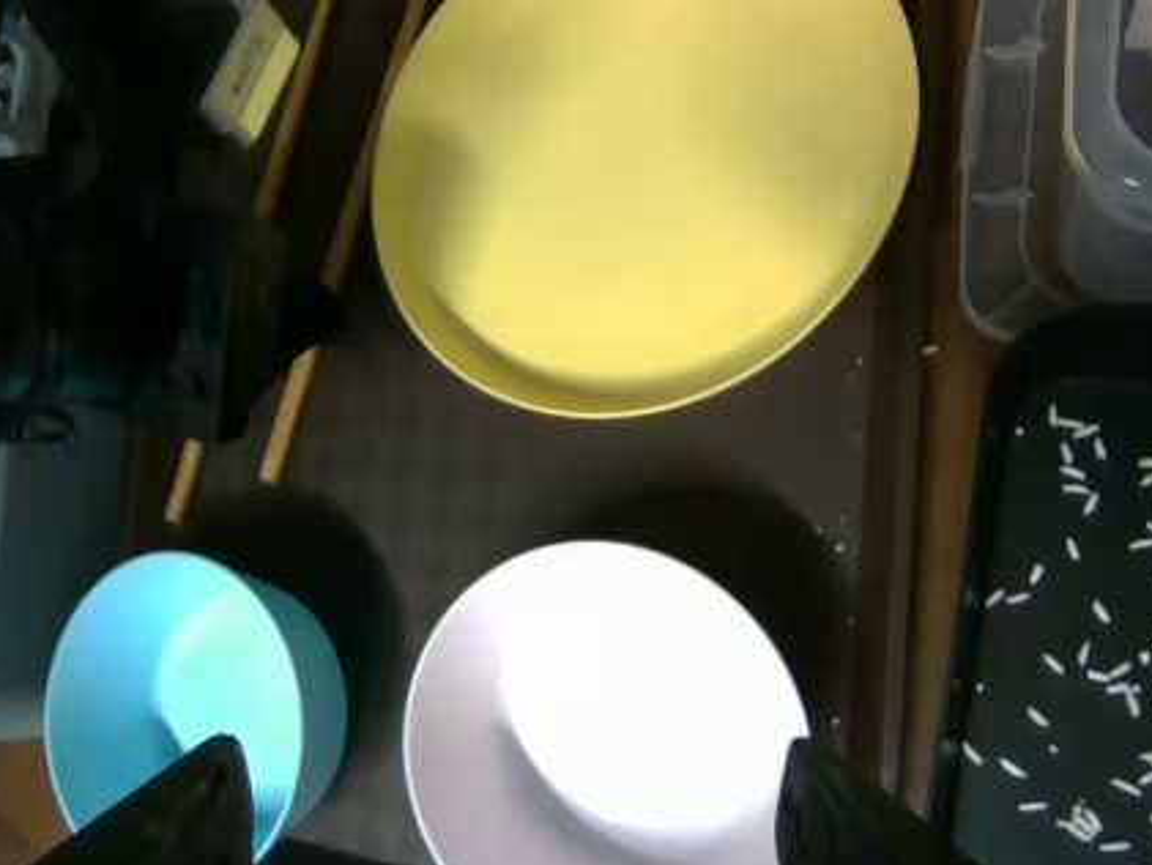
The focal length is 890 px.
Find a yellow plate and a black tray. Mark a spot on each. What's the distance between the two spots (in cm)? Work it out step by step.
Yellow plate: pixel (649, 149), depth: about 30.8 cm
Black tray: pixel (1147, 370), depth: about 24.2 cm
Difference across the image: about 15.3 cm
Depth difference = 30.8 - 24.2 = 6.6 cm
Straight-line distance = sqrt(difference across the image^2 + depth difference^2) = sqrt(15.3^2 + 6.6^2) = 16.7 cm
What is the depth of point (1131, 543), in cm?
24.1
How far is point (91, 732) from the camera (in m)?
0.34
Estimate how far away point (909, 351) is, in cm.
26.9
